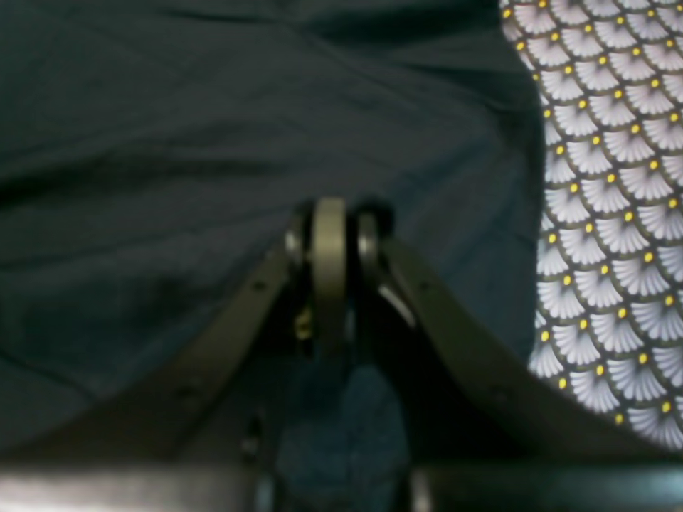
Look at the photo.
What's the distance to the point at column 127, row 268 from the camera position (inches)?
8.7 inches.

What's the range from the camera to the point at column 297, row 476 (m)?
Maybe 0.208 meters.

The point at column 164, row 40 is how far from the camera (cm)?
Looks like 24.6 centimeters.

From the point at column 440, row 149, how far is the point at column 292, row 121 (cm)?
Estimated: 9.3 centimeters.

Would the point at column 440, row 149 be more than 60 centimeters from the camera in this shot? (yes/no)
no

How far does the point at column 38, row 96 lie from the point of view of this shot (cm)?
I'd estimate 23.5 centimeters.

